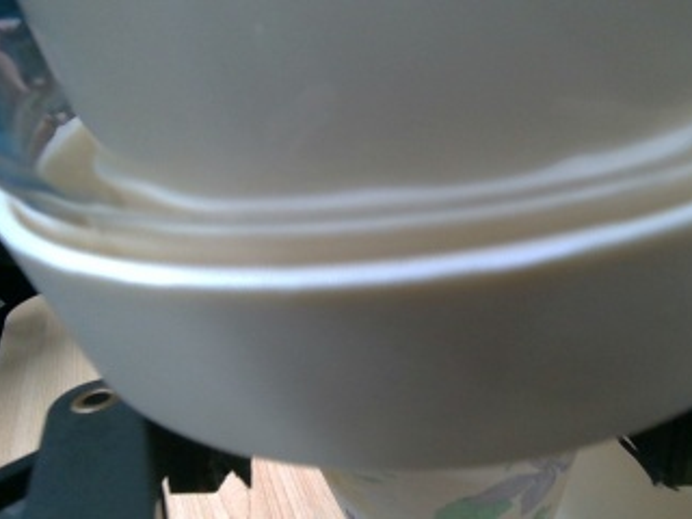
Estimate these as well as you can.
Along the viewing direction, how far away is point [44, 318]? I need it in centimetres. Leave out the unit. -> 39
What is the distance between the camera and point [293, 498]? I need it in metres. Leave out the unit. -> 0.22
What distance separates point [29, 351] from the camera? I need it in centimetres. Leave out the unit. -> 36
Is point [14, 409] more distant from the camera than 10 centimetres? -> yes
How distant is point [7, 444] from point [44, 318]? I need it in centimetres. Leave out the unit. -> 13
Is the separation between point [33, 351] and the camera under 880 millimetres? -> yes
